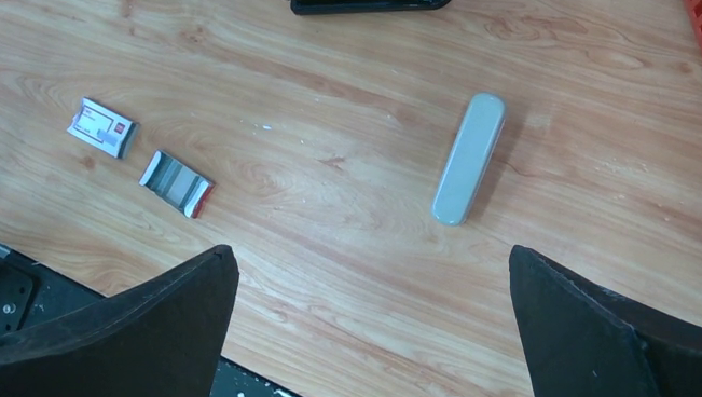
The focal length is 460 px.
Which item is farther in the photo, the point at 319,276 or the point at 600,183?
the point at 319,276

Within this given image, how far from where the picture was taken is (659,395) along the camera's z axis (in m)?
0.065

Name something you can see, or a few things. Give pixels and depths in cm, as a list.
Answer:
- small silvery tray (177, 183): 45.2 cm
- small red-and-white box (101, 126): 46.9 cm

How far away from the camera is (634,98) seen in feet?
1.172

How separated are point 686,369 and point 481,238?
0.326 meters

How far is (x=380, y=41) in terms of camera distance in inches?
16.34

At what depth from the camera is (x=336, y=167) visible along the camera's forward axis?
416 millimetres

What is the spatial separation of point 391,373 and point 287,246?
14.3 centimetres

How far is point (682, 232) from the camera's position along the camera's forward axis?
13.44 inches

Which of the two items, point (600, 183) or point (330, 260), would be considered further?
point (330, 260)

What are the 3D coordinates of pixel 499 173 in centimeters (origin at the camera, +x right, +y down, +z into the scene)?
(12.4, -2.1, 38.0)

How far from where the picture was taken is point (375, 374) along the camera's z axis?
0.393m

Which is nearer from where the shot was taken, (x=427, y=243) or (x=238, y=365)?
(x=427, y=243)

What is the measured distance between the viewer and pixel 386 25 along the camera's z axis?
415mm

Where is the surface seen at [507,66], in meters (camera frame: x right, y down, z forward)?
(0.132, -0.112, 0.385)

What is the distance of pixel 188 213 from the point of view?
0.439 meters

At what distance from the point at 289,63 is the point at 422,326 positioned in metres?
0.266

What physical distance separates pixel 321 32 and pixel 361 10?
44mm
